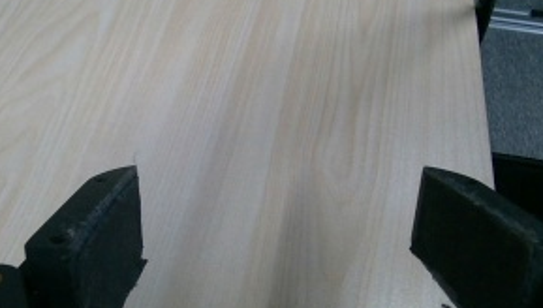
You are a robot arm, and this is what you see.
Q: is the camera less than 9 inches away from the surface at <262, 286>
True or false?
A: True
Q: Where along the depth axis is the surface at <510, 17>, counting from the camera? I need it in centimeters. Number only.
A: 128.5
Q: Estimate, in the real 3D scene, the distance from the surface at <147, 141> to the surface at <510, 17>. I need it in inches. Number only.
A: 54.7
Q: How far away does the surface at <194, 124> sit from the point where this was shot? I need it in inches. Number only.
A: 8.4
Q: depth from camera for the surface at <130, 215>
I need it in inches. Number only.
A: 3.6
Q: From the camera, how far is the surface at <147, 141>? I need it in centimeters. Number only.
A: 20.6
